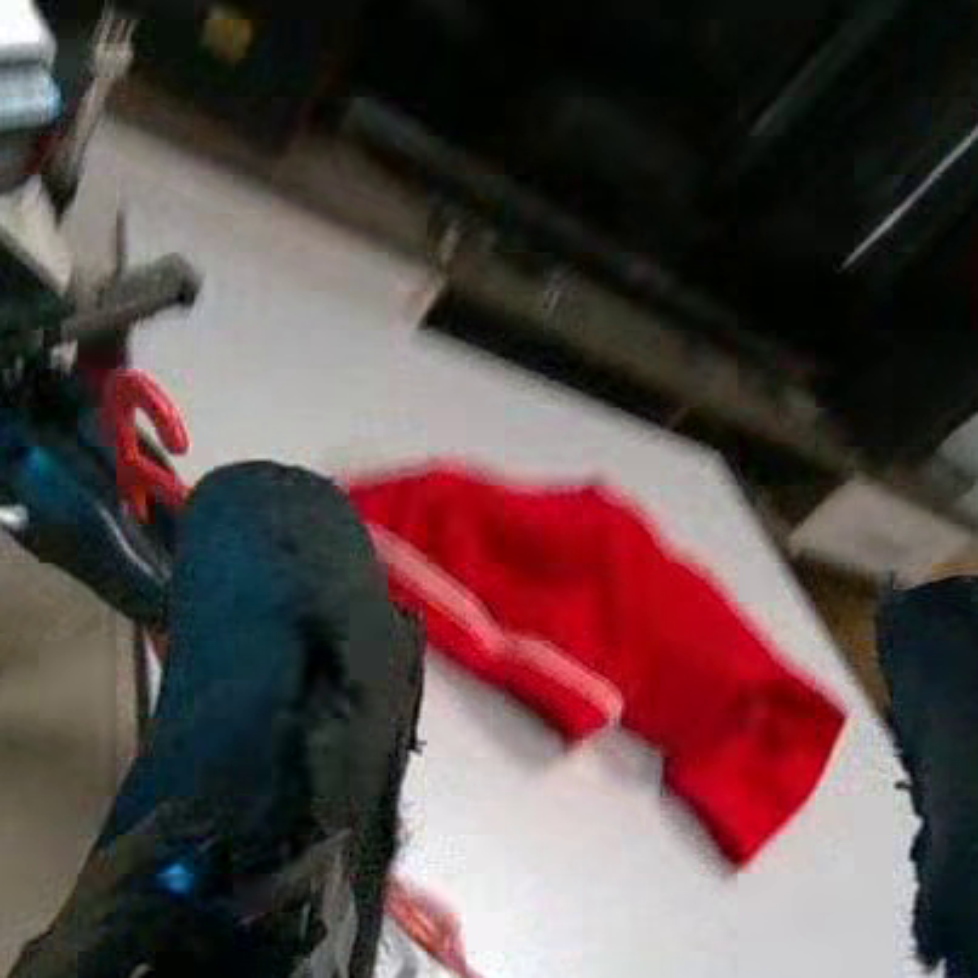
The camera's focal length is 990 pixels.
**Question:** How far is the red garment at <552, 590> from where the picture was taken?
(A) 1.114m
(B) 0.648m
**Answer:** (B)

**Question:** Along its longest axis, how long is the red garment at <552, 590>?
(A) 0.199m
(B) 0.378m
**Answer:** (B)

